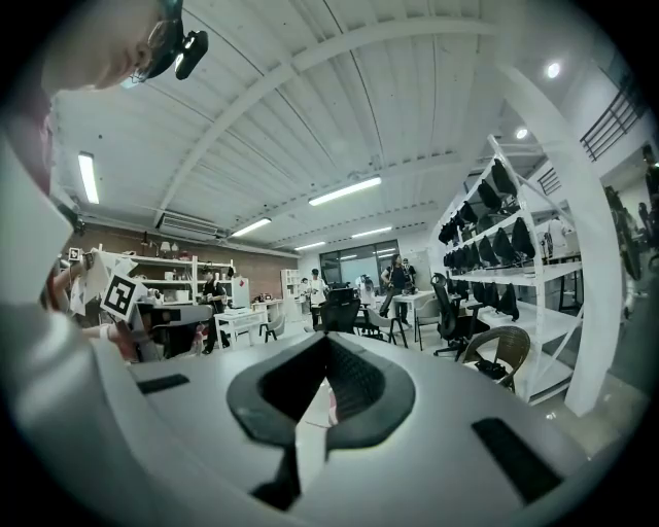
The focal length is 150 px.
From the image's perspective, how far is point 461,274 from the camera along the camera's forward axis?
2.052 m

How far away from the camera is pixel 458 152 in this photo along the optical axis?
1.740 meters

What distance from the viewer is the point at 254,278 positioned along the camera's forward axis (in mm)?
4768

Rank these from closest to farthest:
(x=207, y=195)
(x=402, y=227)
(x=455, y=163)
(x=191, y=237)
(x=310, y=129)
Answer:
(x=310, y=129)
(x=455, y=163)
(x=207, y=195)
(x=191, y=237)
(x=402, y=227)

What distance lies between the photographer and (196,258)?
2.887m

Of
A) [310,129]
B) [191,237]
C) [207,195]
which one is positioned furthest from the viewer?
[191,237]

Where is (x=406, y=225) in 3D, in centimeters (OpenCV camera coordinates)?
(254.2, -103.1, 475.9)

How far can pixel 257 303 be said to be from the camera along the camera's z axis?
461.9 centimetres

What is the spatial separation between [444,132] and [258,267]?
221.49 inches

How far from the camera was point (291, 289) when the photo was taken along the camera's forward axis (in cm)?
520.0

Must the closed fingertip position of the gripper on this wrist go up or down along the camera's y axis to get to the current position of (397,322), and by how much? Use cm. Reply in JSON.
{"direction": "down", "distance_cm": 83.6}

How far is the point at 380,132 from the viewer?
5.209 feet

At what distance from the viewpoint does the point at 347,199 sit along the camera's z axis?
326.7 centimetres

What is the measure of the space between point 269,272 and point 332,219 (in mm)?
2845

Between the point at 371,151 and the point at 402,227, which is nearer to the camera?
the point at 371,151

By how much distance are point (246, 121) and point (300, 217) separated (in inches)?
106.88

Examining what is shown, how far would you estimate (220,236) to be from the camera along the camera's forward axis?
12.140ft

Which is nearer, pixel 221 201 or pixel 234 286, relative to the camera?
pixel 221 201

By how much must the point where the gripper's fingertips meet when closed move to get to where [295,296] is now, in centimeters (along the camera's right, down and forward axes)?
(-116.2, 131.7, 507.7)

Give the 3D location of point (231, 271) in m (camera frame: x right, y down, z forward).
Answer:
(-2.527, 0.364, 3.623)

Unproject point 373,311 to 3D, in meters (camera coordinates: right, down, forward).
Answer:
(0.617, 0.757, 2.057)

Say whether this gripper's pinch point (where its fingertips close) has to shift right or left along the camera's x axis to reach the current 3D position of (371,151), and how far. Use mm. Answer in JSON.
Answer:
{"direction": "right", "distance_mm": 609}

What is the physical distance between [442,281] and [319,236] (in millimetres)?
3775

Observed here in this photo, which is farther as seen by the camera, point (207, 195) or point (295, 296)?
point (295, 296)

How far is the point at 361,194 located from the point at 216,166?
8.775ft

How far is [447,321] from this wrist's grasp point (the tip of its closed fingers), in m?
2.134

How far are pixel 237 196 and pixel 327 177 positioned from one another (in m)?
1.720
